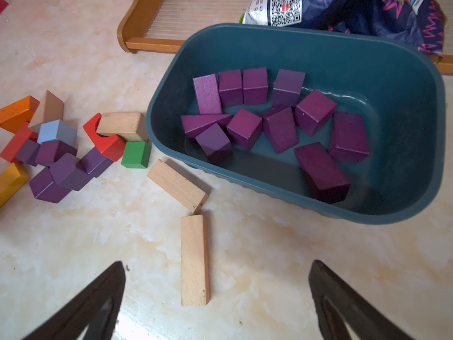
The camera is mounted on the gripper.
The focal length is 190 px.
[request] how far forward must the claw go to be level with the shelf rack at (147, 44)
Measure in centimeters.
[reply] 28.7 centimeters
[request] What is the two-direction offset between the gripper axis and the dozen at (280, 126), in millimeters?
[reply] right 69 millimeters, up 29 millimeters
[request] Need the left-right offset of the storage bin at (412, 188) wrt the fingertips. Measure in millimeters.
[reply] right 143 millimeters
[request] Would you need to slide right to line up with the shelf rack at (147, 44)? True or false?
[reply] false
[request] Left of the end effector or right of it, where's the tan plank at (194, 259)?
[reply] left
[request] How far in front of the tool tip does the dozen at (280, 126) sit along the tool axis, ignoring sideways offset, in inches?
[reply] 5.5 inches
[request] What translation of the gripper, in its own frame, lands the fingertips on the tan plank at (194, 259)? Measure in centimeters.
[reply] left 2.1 centimeters, down 7.4 centimeters, forward 6.6 centimeters
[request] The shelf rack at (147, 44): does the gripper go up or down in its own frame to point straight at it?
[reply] up
